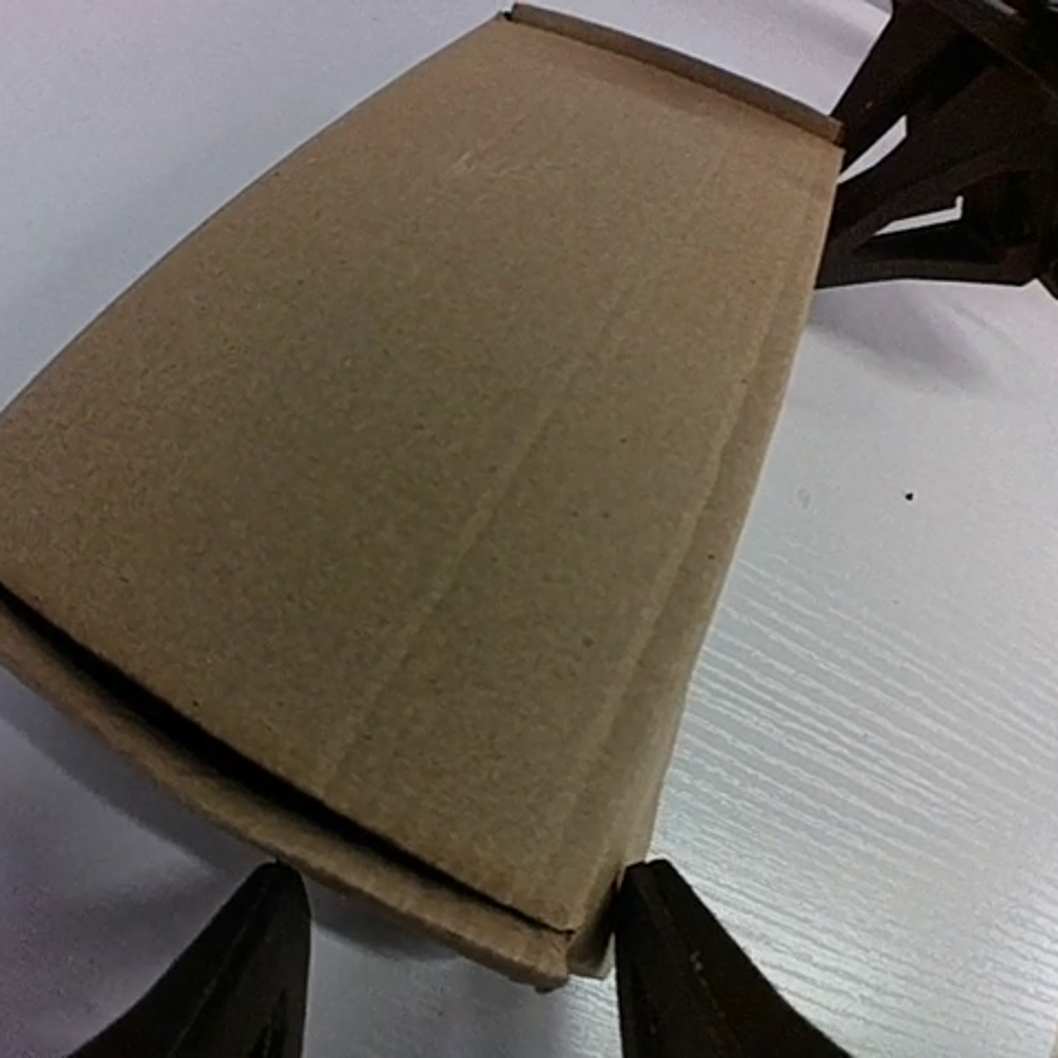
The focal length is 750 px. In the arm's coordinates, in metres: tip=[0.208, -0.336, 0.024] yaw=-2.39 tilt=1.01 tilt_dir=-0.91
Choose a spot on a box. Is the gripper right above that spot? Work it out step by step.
Box: pixel (358, 523)
Where the gripper would land: (463, 903)
Error right in the picture ≈ -0.017 m
Error up in the picture ≈ 0.040 m
Picture right, in the arm's axes = (cos(yaw), sin(yaw)) = (cos(-2.39), sin(-2.39)) = (-0.731, -0.683)
Picture up, in the arm's axes = (-sin(yaw), cos(yaw)) = (0.683, -0.731)
Move = error right × picture right + error up × picture up = -0.017 × (-0.731, -0.683) + 0.040 × (0.683, -0.731) = (0.040, -0.018) m
Target = tip + move = (0.208, -0.336) + (0.040, -0.018) = (0.248, -0.354) m
Distance to move = √(0.040² + (-0.018)²) = 0.044 m
Lined up (within 0.02 m)? 0.044 ≥ 0.02, so no
